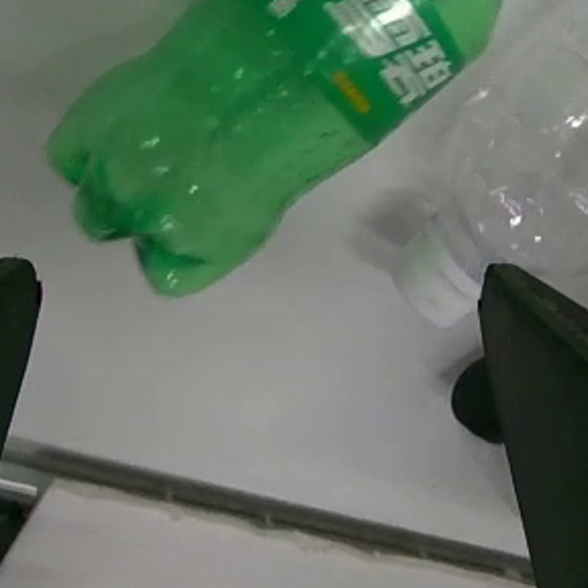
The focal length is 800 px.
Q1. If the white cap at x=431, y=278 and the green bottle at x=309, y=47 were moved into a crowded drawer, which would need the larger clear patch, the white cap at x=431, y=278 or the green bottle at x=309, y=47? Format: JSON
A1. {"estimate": "the green bottle"}

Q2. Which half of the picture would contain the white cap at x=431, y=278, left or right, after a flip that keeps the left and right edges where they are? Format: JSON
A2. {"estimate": "right"}

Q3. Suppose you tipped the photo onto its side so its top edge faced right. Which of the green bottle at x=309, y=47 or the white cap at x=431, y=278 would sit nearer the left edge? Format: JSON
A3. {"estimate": "the white cap"}

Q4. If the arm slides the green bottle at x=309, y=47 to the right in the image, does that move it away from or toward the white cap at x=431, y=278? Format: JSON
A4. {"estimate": "toward"}

